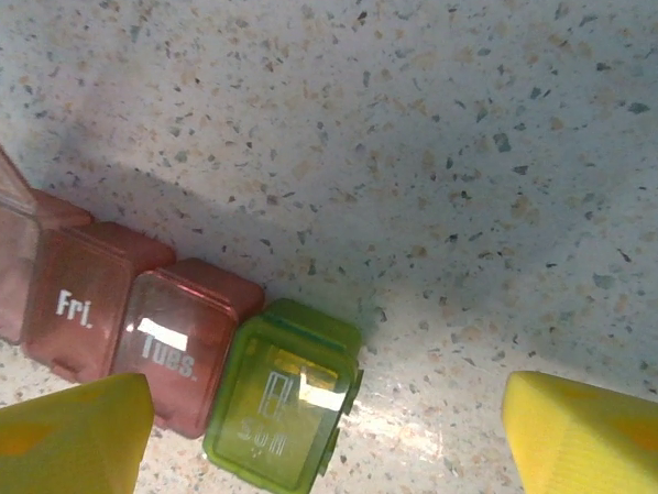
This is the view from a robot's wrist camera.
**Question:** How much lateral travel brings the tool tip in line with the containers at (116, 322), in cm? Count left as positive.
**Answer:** 5.2

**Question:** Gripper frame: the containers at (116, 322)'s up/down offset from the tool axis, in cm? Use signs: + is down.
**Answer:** -0.6

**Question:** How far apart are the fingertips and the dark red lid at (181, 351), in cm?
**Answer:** 3.6

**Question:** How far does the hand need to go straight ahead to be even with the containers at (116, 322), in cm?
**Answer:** 1.7

